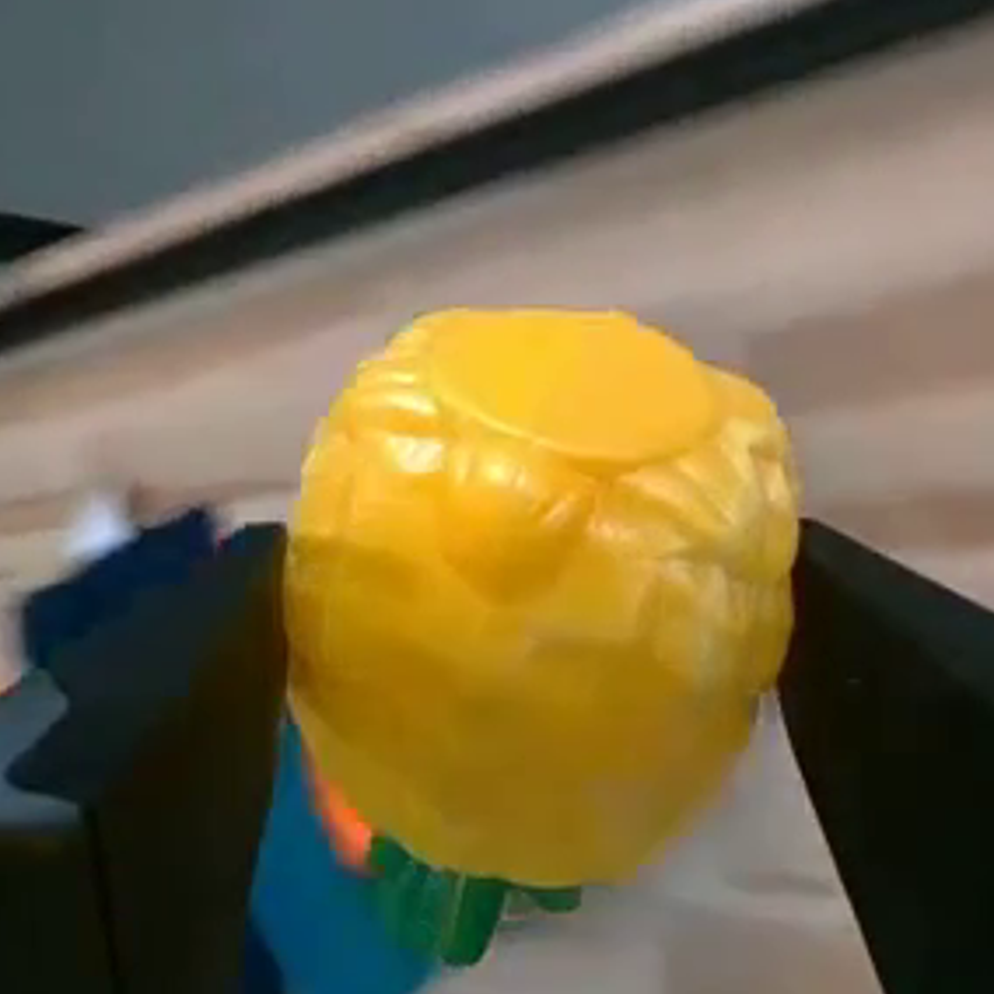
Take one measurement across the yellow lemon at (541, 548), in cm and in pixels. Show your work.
Physical size ≈ 4.9 cm
Opposite edges: (517, 885), (559, 313)
Apparent size = √((559 - 517)² + (885 - 313)²) = 574 px
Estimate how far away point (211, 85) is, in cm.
186.6
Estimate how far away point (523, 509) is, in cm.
8.5
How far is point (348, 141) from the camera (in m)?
0.45
